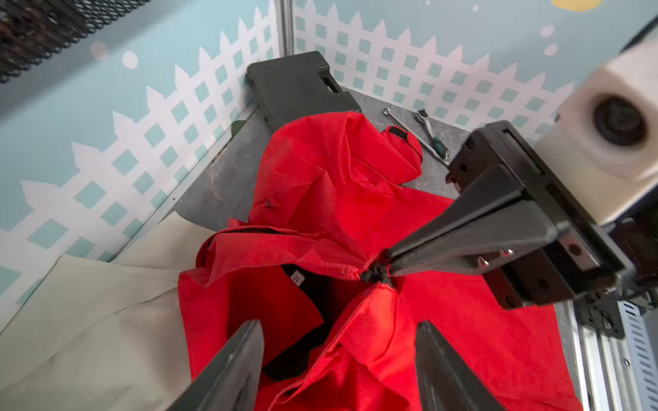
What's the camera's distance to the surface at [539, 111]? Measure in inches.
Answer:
22.1 inches
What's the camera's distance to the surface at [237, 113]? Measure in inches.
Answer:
23.7 inches
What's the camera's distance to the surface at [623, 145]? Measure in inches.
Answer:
3.5 inches
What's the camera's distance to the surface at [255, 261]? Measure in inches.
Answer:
7.4 inches
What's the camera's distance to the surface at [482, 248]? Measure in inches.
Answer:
5.1 inches
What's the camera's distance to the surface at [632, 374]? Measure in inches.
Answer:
15.0 inches
